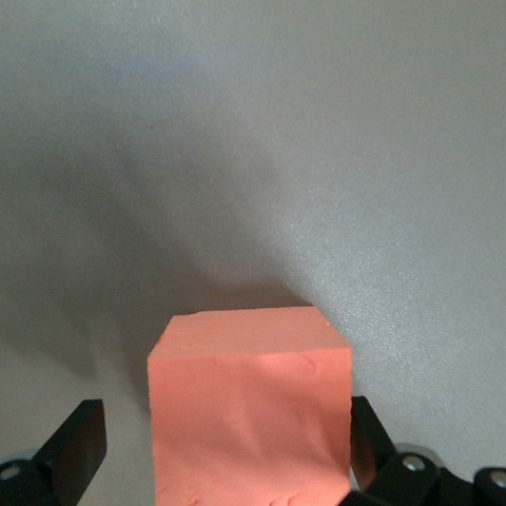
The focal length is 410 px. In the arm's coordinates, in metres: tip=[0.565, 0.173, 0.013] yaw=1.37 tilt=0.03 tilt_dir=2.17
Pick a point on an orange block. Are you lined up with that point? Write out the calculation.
Orange block: pixel (252, 385)
Spot straight below the gripper: (226, 403)
Offset right in the picture ≈ 0.009 m
Offset up in the picture ≈ 0.025 m
Picture right, in the arm's axes = (cos(yaw), sin(yaw)) = (cos(1.37), sin(1.37)) = (0.199, 0.980)
Picture up, in the arm's axes = (-sin(yaw), cos(yaw)) = (-0.980, 0.199)
Move = offset right · picture right + offset up · picture up = 0.009 · (0.199, 0.980) + 0.025 · (-0.980, 0.199) = (-0.023, 0.014) m
Target = tip + move = (0.565, 0.173) + (-0.023, 0.014) = (0.542, 0.187) m
Length of the move = √((-0.023)² + 0.014²) = 0.027 m
Lined up (within 0.02 m)? 0.027 ≥ 0.02, so no
